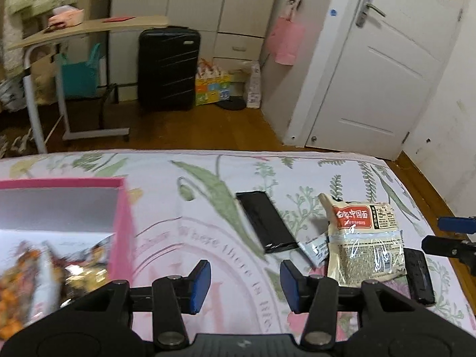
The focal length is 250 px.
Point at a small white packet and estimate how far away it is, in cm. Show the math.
Pixel: (317, 249)
Edge pixels: (312, 239), (321, 264)
Apparent size = √((321 − 312)² + (264 − 239)²) = 27 px
True size ≈ 4.0 cm
Distance from the camera = focal length × true size ÷ apparent size = 250 × 4.0 ÷ 27 = 37.0 cm
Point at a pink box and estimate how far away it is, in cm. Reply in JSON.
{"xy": [72, 214], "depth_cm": 28.8}
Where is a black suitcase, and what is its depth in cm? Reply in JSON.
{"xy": [169, 50], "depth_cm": 116.1}
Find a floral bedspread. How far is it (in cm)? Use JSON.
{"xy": [188, 215], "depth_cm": 38.4}
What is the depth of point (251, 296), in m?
0.314
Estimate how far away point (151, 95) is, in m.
1.346
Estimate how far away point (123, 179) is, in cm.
26.7
